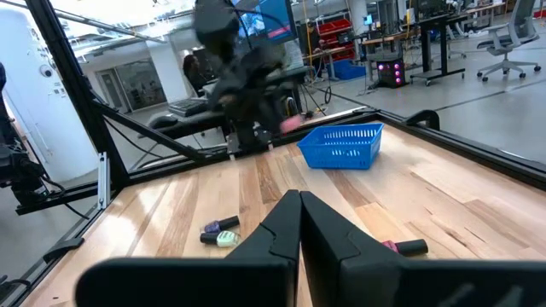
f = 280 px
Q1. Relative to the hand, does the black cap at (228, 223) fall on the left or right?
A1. left

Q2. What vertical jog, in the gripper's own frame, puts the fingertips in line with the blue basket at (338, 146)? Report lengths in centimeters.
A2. down 11.3

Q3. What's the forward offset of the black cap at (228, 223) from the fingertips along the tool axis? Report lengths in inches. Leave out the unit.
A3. 10.9

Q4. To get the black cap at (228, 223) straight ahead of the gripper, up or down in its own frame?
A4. down

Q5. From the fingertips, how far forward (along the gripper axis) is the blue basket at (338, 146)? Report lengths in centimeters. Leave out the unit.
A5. 39.8

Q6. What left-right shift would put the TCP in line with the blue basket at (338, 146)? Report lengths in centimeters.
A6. right 10.9

